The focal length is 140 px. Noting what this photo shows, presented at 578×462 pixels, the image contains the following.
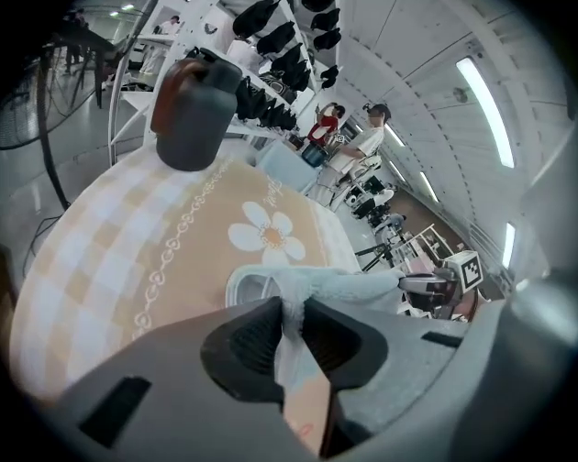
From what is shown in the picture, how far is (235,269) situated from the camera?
19.7cm

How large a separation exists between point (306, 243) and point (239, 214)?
7.02 inches

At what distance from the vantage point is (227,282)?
0.583 feet

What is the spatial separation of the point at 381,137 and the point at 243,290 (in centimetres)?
162.7

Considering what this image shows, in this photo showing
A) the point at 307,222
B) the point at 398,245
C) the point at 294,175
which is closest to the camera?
the point at 307,222

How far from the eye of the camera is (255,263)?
22.6cm

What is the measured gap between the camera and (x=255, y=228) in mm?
273

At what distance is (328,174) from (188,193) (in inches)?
56.12

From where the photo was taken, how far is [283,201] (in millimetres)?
407

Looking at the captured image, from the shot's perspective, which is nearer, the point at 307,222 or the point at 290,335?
the point at 290,335

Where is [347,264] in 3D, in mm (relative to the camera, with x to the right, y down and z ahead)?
(184, 107, 413)

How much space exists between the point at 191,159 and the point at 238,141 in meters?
2.225

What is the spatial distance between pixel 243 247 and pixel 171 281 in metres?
0.122

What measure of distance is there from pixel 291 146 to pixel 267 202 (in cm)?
145.3

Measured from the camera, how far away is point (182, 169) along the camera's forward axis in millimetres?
226

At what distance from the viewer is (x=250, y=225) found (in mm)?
269

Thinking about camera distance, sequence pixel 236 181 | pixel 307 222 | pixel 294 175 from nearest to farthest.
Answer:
pixel 236 181 → pixel 307 222 → pixel 294 175

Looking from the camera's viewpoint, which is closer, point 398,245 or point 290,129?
point 290,129

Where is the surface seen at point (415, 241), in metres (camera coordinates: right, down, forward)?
(4.245, 0.373, 3.706)

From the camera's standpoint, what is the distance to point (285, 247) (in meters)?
0.296

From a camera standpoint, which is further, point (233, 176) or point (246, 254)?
point (233, 176)

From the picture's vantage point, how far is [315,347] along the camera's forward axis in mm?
81

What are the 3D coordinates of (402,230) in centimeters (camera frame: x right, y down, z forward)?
(440.2, -0.3, 450.4)
